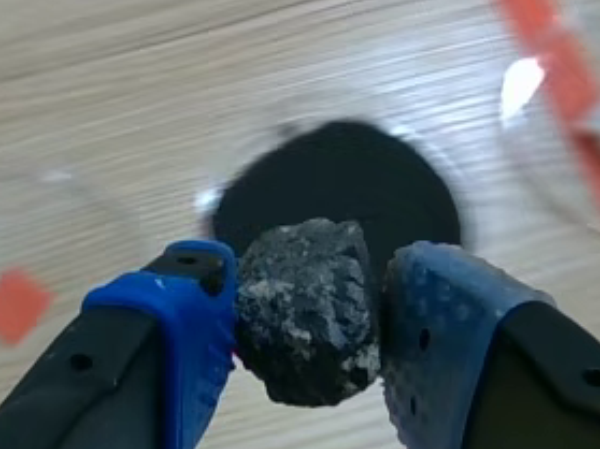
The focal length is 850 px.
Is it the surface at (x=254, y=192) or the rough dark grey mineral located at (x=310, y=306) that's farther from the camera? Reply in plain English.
Of the surface at (x=254, y=192) and the rough dark grey mineral located at (x=310, y=306), the one farther from the camera is the surface at (x=254, y=192).
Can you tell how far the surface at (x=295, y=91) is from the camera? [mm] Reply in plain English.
The camera sees the surface at (x=295, y=91) at a depth of 298 mm.
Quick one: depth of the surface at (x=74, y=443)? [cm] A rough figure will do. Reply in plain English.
In camera coordinates, the surface at (x=74, y=443) has a depth of 9 cm.
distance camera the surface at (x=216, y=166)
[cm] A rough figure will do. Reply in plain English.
The surface at (x=216, y=166) lies at roughly 28 cm from the camera.
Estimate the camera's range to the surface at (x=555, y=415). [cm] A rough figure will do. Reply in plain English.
The surface at (x=555, y=415) appears at a camera distance of 10 cm.
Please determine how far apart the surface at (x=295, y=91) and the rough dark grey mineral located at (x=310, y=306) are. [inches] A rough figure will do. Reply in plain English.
The Euclidean distance from the surface at (x=295, y=91) to the rough dark grey mineral located at (x=310, y=306) measures 7 in.
